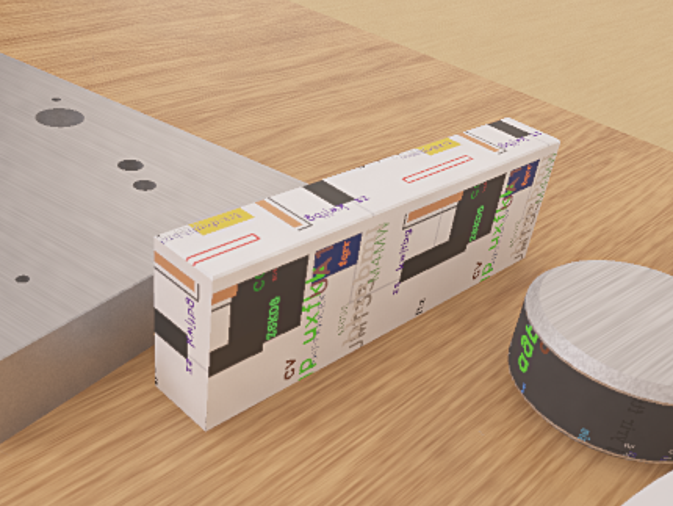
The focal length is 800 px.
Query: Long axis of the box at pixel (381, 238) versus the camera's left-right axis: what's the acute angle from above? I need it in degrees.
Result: 45°
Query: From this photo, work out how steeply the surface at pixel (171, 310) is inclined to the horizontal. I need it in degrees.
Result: 90°
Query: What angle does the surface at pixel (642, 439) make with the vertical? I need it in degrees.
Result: 0°
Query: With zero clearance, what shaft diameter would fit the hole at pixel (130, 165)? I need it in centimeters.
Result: 1.1 centimeters
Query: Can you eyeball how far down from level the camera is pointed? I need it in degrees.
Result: 31°
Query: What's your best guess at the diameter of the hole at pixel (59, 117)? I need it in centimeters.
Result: 2.2 centimeters
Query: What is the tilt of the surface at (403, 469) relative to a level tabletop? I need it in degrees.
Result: 0°
